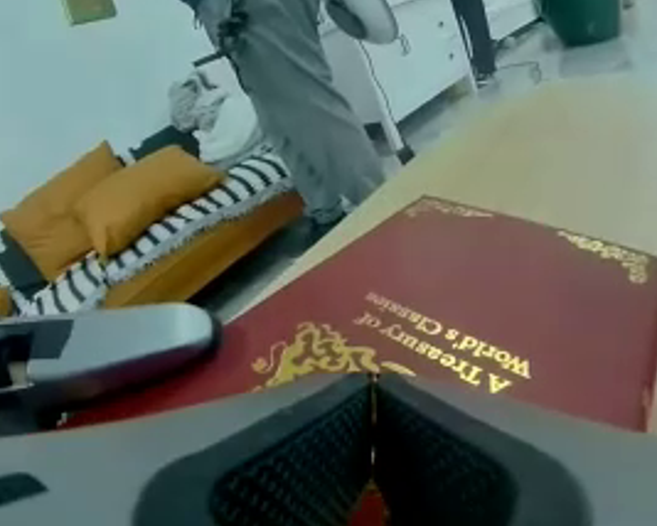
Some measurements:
how far away is the spot at column 360, row 136 from the camera in this shot
a. 1.03 metres
b. 1.86 metres
a

Measure the straight-line distance from the spot at column 613, row 13 to the spot at column 234, row 178.
a. 2.93 metres
b. 5.13 metres
c. 9.00 metres
a

Next: the spot at column 468, row 70 or the spot at column 234, row 178, which is closer to the camera?
a. the spot at column 234, row 178
b. the spot at column 468, row 70
a

Estimate the real-world distance between the spot at column 178, row 151 and the spot at column 468, row 70.
a. 2.97 metres
b. 4.49 metres
c. 1.97 metres
c

Estimate the camera's range to the spot at column 146, row 119.
a. 1.64 metres
b. 0.75 metres
a

Range to the spot at column 178, row 151?
a. 2.72 metres
b. 5.05 metres
c. 9.39 metres
d. 1.47 metres
d

